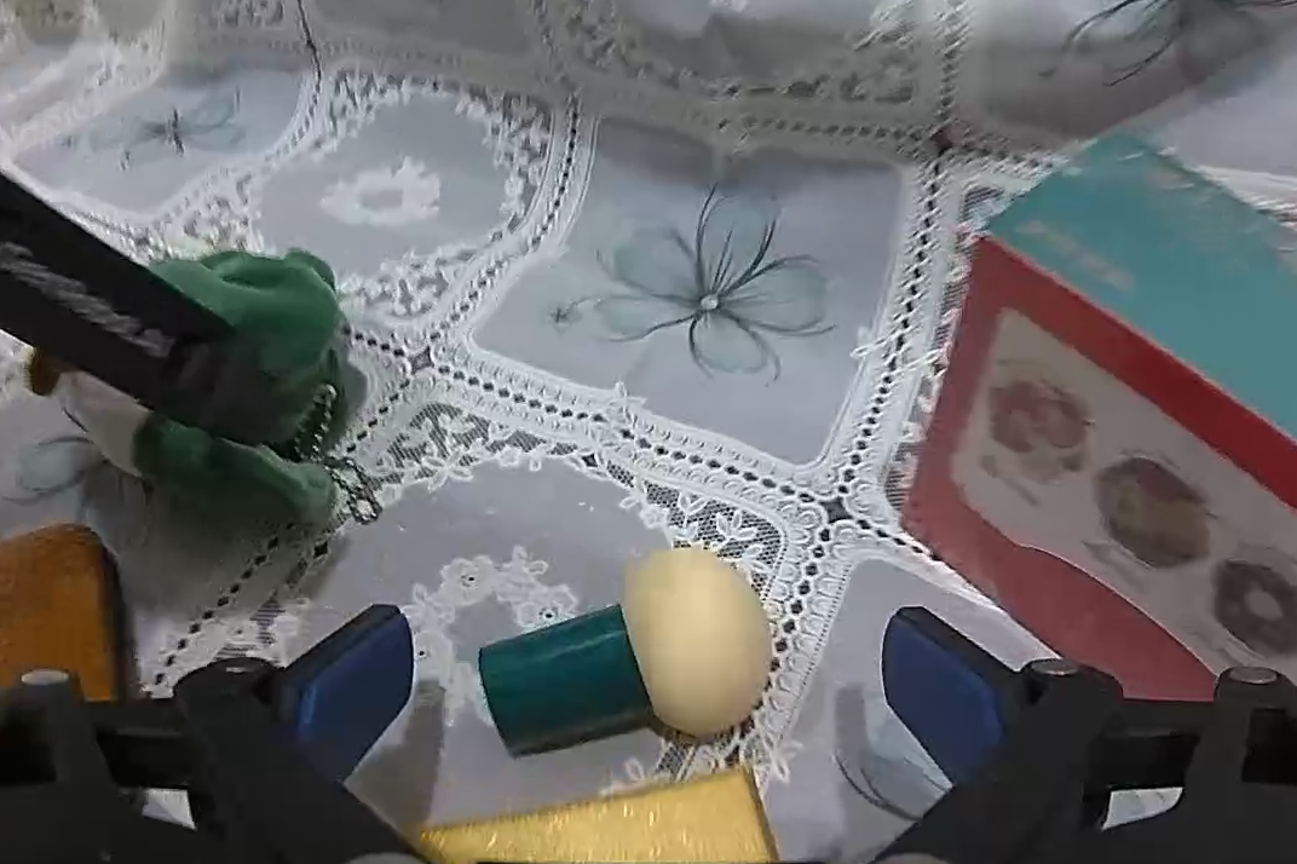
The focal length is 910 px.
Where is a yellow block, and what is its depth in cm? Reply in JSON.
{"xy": [610, 825], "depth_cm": 13.6}
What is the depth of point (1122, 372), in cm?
14.4
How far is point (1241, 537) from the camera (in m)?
0.137
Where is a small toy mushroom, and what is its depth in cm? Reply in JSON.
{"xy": [634, 668], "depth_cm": 17.1}
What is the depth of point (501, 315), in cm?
26.9
